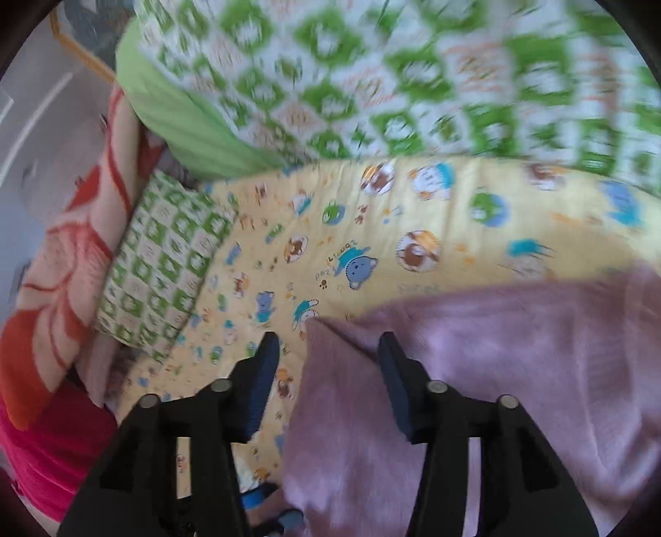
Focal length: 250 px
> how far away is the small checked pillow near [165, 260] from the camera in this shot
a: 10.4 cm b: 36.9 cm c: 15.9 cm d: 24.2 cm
b
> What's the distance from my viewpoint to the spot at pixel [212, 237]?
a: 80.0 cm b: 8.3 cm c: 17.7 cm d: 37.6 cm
d
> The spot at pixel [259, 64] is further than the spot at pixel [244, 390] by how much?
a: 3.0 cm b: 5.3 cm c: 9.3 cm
c
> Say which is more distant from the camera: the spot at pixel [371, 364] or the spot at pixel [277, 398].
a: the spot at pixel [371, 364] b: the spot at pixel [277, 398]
b
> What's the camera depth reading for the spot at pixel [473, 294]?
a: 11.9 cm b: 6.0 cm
a
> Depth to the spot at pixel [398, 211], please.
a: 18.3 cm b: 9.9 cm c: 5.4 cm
a
